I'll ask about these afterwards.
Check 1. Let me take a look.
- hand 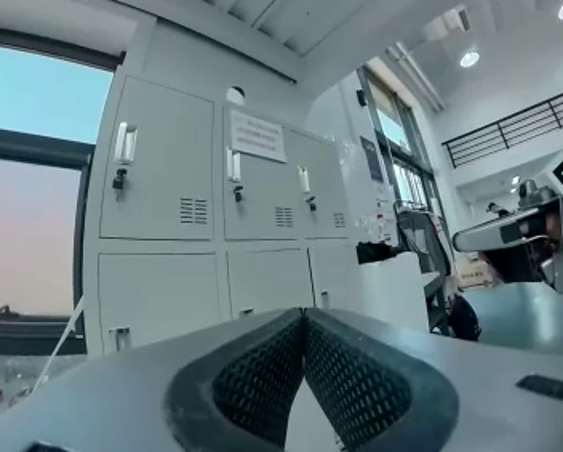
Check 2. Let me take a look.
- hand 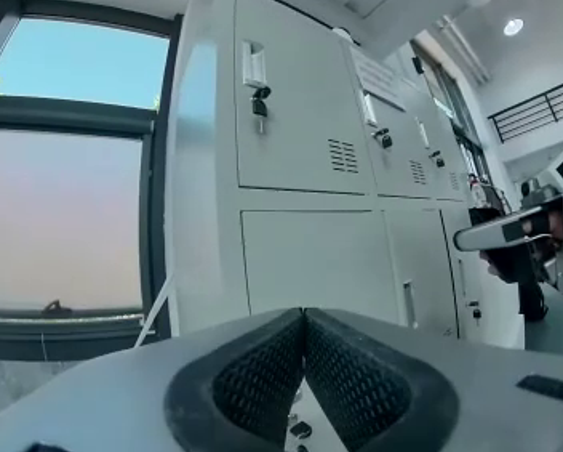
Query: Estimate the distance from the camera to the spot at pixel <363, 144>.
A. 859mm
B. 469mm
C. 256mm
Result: B
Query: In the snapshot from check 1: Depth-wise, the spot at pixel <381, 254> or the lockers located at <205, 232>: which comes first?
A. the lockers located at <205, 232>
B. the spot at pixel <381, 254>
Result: A
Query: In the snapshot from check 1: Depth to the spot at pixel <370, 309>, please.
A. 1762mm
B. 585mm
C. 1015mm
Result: C
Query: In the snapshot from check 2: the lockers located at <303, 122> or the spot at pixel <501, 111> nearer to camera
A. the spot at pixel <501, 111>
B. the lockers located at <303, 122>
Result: B
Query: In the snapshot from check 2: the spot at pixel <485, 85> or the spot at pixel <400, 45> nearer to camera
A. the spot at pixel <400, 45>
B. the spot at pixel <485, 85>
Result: A
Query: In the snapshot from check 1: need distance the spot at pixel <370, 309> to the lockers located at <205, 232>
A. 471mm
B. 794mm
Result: B
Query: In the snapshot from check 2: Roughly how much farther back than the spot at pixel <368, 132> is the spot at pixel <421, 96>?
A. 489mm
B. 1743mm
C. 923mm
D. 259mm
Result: D
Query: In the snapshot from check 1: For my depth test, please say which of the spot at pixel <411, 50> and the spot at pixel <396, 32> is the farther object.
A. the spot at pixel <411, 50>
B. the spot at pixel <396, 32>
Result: A
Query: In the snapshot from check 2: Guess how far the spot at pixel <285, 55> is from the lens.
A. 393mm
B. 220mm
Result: A
